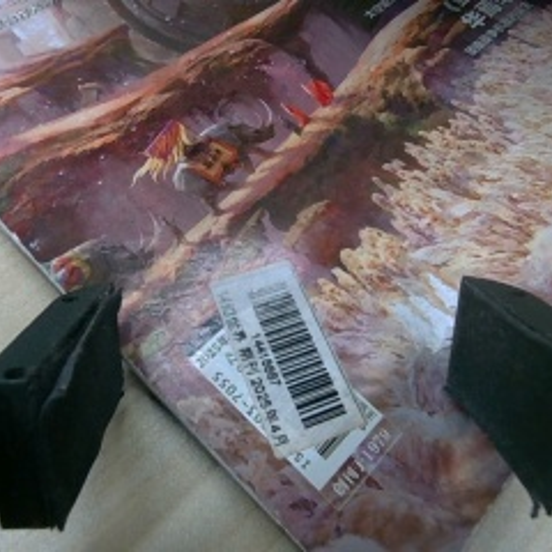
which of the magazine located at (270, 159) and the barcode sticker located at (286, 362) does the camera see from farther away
My answer is the magazine.
